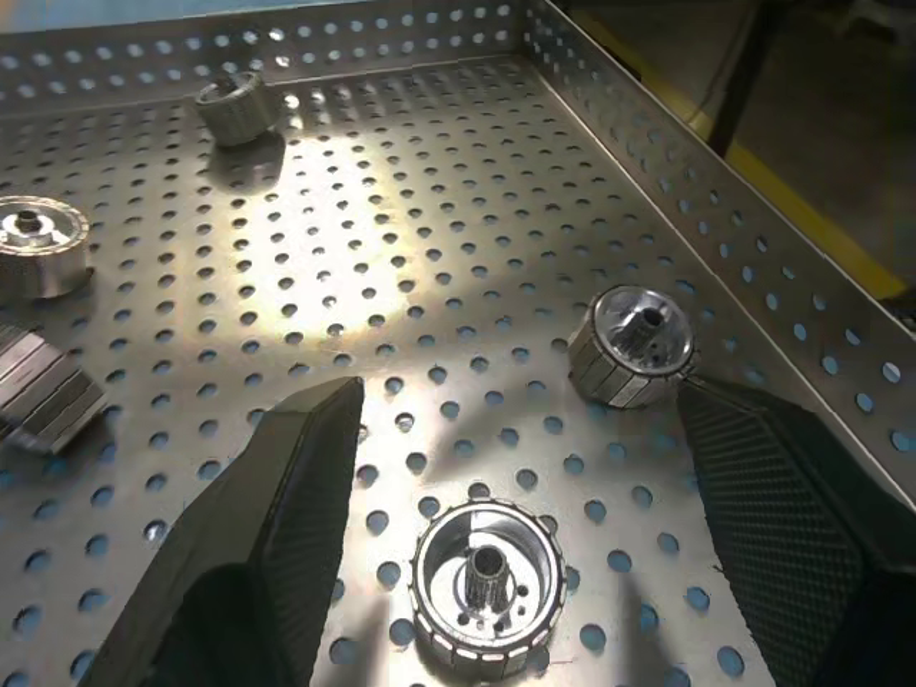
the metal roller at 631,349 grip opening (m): 0.04
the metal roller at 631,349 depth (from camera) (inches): 7
